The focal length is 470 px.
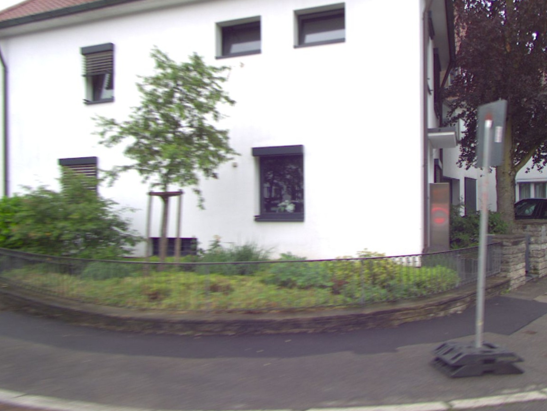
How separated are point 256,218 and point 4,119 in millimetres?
8188

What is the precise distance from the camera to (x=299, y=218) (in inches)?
408

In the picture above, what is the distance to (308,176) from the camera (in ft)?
34.0

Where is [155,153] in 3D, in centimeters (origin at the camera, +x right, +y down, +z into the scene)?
(-221, -93, 899)

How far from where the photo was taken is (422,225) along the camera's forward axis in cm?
945

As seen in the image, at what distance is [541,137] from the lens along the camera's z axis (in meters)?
13.9

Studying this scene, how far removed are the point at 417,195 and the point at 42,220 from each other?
24.7 ft

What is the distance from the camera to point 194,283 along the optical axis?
7276 mm

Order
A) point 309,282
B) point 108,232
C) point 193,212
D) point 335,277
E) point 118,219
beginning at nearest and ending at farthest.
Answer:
point 309,282 → point 335,277 → point 108,232 → point 193,212 → point 118,219

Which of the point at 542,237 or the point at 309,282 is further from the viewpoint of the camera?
the point at 542,237

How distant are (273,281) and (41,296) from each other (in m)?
3.61

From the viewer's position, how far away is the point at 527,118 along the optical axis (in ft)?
43.8

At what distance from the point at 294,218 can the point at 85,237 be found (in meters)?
4.53

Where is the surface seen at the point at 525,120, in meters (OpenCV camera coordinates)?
(7.35, -2.38, 13.57)

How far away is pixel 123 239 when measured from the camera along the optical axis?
1035 centimetres

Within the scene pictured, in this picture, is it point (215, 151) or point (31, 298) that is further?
point (215, 151)

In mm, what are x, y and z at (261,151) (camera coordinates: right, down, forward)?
(-254, -1156, 10617)

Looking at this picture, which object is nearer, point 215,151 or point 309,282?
point 309,282

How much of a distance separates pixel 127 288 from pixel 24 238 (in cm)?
481

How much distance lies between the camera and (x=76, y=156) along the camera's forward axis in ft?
41.6

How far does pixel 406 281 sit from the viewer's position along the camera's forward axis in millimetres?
7431

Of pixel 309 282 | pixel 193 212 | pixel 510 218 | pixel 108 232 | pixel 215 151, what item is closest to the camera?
pixel 309 282

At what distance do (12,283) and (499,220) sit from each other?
12371mm
